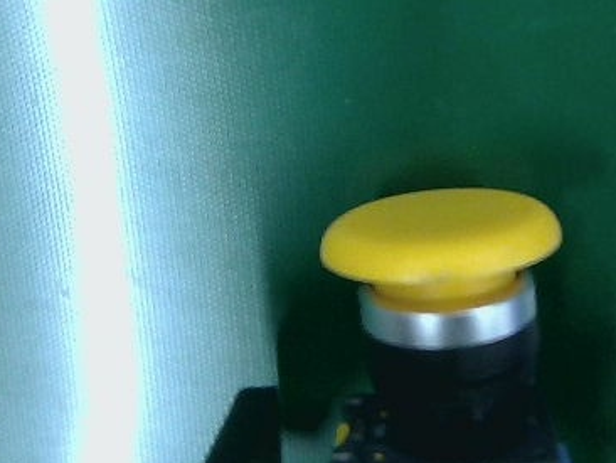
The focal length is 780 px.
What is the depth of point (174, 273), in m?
0.152
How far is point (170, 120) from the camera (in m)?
0.148
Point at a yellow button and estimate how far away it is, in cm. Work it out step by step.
Position in the image: (440, 250)
Opposite edges: (322, 249), (556, 249)
Apparent size = 556 − 322 = 234 px
Physical size ≈ 4.0 cm
Distance from the camera = focal length × physical size / apparent size = 780 × 4.0 / 234 = 13.3 cm
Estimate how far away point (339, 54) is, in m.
0.146
